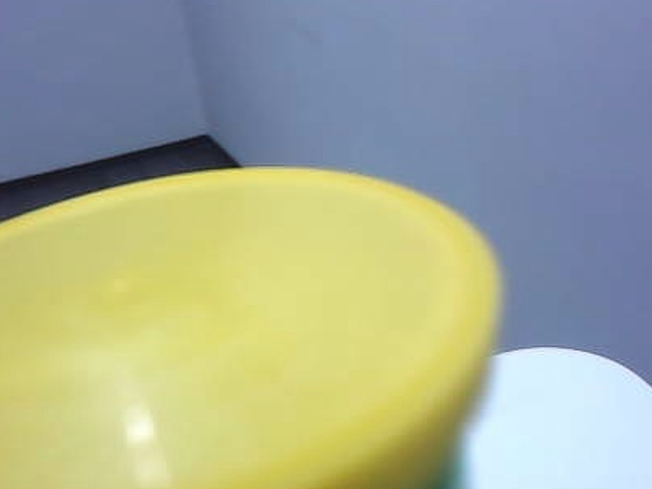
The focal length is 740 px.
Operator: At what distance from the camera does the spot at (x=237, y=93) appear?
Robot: 2506 millimeters
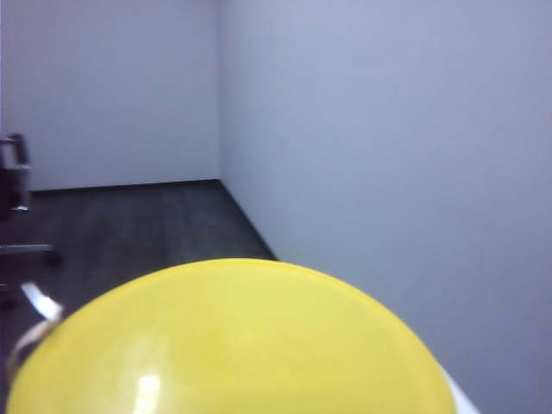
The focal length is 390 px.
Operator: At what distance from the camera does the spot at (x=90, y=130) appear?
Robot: 2816 millimeters
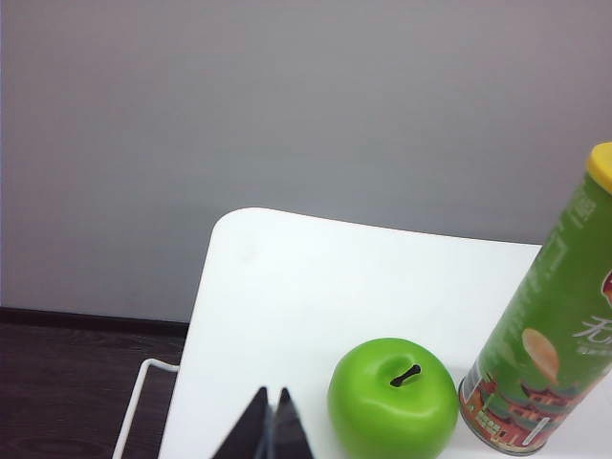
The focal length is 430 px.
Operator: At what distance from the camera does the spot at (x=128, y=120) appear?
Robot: 773 millimeters
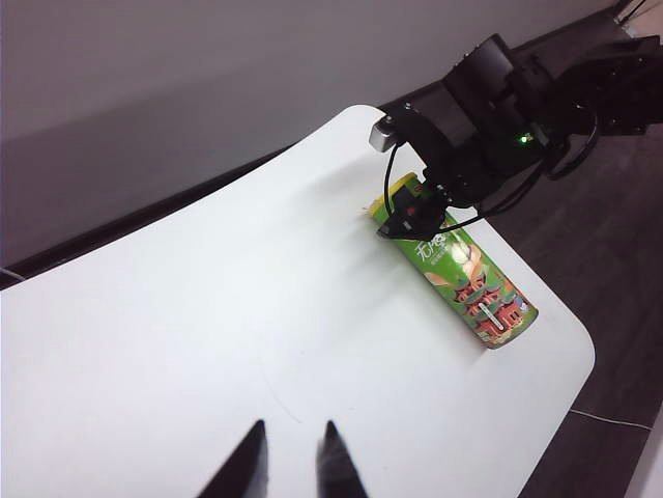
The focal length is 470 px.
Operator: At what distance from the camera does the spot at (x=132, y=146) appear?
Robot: 900 millimeters
